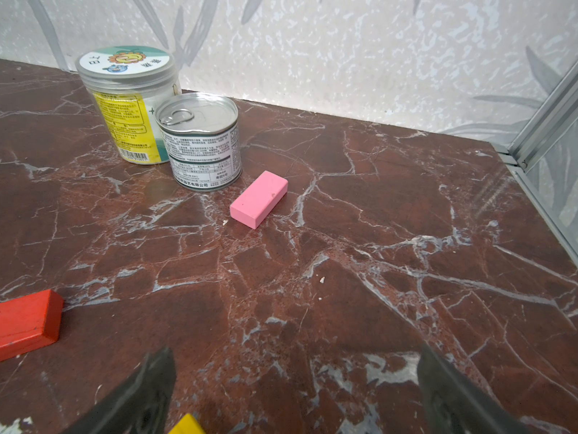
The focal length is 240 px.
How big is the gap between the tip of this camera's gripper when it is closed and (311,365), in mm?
78

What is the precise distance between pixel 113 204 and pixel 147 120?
0.08m

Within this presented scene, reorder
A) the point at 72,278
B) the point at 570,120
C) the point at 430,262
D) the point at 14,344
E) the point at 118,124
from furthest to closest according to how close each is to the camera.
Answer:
the point at 570,120
the point at 118,124
the point at 430,262
the point at 72,278
the point at 14,344

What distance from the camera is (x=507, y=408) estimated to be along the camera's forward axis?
152 millimetres

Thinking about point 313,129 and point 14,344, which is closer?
point 14,344

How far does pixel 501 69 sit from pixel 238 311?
0.47 m

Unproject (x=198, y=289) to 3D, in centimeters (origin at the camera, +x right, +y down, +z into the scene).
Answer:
(-6.9, 5.2, 18.8)

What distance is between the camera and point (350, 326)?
0.585 ft

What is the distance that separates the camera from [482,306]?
197 mm

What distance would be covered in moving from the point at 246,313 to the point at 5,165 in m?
0.29

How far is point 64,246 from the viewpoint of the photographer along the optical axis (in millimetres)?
203

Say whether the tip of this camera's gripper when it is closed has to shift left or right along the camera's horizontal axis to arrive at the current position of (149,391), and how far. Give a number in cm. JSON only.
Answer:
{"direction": "left", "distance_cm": 4.8}

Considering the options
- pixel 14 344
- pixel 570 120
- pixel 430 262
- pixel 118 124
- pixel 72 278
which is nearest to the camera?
pixel 14 344

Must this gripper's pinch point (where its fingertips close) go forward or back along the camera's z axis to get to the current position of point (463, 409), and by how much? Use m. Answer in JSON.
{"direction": "back", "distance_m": 0.027}

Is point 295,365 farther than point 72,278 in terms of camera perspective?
No

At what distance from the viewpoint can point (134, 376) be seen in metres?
0.08

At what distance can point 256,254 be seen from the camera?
0.696 ft

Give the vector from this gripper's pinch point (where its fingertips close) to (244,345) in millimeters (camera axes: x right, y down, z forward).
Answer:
(-33, 30, 71)

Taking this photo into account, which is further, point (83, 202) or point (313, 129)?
point (313, 129)

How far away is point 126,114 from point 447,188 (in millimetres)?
359

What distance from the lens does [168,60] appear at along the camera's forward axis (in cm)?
24.3

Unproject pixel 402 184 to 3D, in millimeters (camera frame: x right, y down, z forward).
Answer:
(137, -36, 291)

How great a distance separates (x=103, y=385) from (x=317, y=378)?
0.13 meters

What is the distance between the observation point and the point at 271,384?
152 mm

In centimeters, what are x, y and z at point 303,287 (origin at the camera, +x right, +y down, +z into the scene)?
(1.2, 5.3, 19.5)

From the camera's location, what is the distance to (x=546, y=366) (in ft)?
0.56

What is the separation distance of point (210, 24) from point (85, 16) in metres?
0.21
